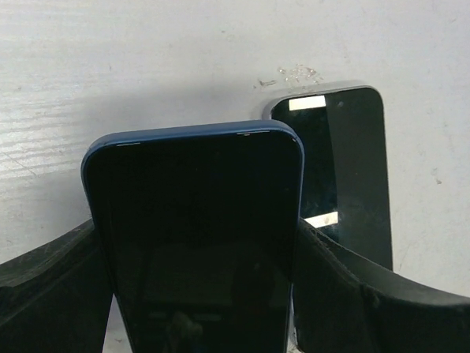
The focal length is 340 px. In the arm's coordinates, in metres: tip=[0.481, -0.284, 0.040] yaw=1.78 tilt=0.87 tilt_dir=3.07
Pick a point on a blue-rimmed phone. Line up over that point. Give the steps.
Blue-rimmed phone: pixel (193, 179)
Where the gripper would land: (203, 222)
Gap right in the picture ≈ -0.015 m
Gap up in the picture ≈ 0.021 m
Picture right, in the arm's axes = (cos(yaw), sin(yaw)) = (cos(1.78), sin(1.78)) = (-0.208, 0.978)
Picture up, in the arm's axes = (-sin(yaw), cos(yaw)) = (-0.978, -0.208)
Move = gap right × picture right + gap up × picture up = -0.015 × (-0.208, 0.978) + 0.021 × (-0.978, -0.208) = (-0.017, -0.019) m
New position = tip + move = (0.481, -0.284) + (-0.017, -0.019) = (0.464, -0.303) m
Distance to move = √((-0.017)² + (-0.019)²) = 0.025 m
Lined up before the move (within 0.02 m)? 0.025 ≥ 0.02, so no
